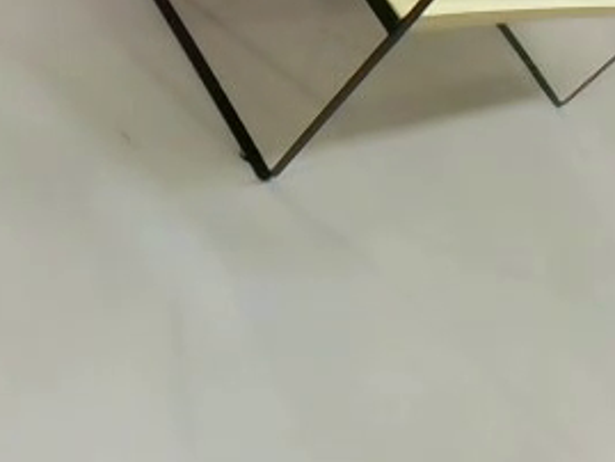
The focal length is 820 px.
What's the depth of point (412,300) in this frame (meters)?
Its depth is about 0.659 meters.
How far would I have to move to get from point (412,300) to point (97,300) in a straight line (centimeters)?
Just about 27.7 centimeters.
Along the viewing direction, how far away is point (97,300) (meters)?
The depth is 0.480 meters.
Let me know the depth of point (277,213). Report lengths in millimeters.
Its depth is about 634 millimeters.
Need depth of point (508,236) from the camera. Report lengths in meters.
Around 0.754 meters.
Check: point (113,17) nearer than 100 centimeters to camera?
Yep.
